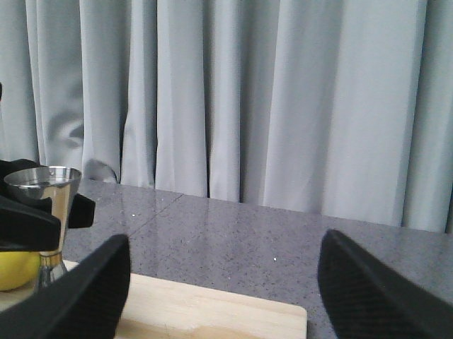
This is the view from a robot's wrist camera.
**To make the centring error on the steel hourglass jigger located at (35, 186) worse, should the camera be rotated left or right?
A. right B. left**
A. right

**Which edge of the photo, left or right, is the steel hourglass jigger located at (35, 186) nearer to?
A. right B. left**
B. left

